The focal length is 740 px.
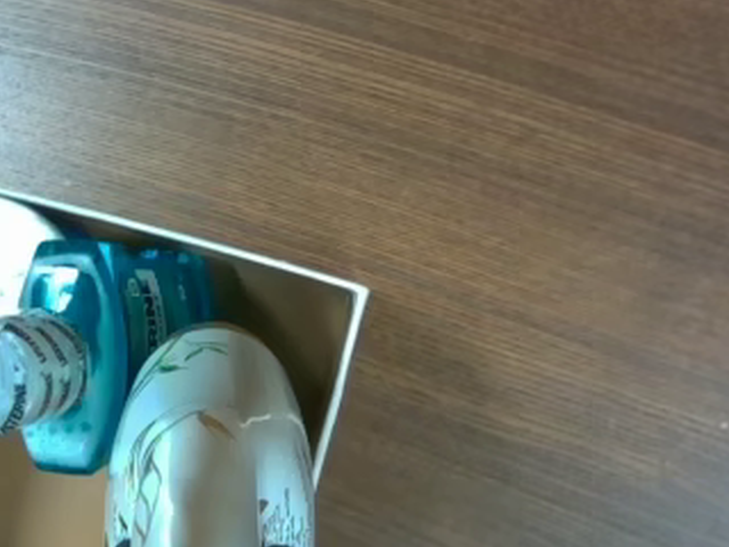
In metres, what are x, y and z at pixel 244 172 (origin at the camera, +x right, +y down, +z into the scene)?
(-0.057, -0.048, 0.350)

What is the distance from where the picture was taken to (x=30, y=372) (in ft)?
0.58

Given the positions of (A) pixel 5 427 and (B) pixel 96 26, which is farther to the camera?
(B) pixel 96 26

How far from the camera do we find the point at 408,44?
0.35 meters

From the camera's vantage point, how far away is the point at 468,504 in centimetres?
35.4

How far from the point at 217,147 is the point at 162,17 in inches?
2.70

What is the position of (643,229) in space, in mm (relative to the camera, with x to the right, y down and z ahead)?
(121, -19, 358)

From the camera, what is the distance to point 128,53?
1.141ft

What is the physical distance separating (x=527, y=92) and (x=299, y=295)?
0.14 meters

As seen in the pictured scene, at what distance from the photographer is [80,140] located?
346 mm

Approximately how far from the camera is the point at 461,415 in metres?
0.35

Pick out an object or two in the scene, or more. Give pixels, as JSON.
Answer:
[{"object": "tube", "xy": [208, 500]}]

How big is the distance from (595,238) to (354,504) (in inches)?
6.46

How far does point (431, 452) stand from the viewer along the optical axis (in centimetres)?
35.3

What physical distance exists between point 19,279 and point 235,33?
160 millimetres

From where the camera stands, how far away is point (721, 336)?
0.36 m

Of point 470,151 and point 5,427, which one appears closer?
point 5,427
